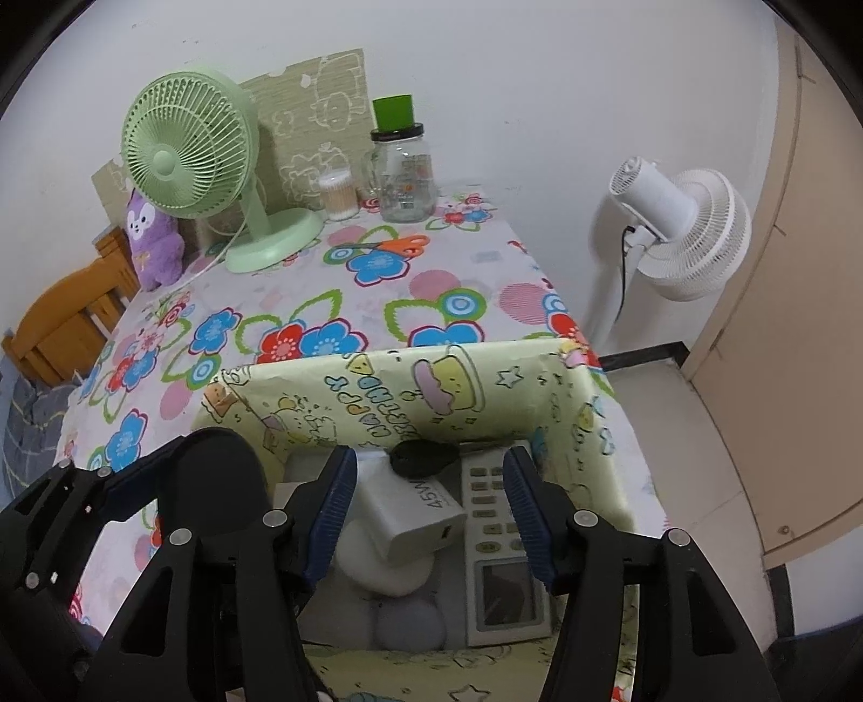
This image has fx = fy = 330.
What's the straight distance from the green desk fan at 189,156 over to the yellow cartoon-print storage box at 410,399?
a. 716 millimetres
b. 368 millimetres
b
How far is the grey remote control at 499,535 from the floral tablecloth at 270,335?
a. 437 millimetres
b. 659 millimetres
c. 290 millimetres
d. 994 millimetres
c
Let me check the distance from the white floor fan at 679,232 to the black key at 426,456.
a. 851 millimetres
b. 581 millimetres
b
